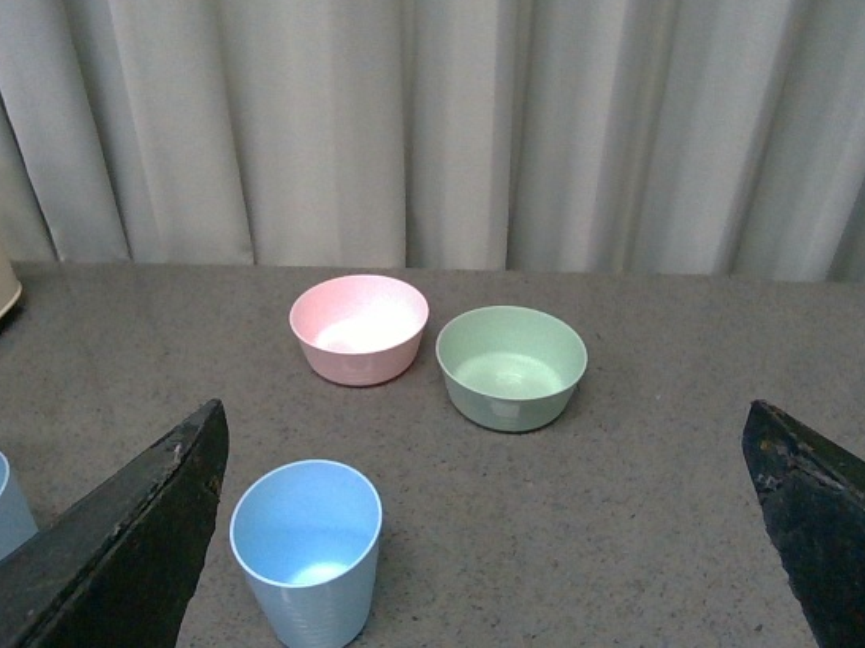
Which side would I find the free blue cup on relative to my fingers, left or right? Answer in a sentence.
That's left.
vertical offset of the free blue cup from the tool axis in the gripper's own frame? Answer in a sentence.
It's 25.8 cm down.
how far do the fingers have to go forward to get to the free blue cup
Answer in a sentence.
It's 16.9 cm.
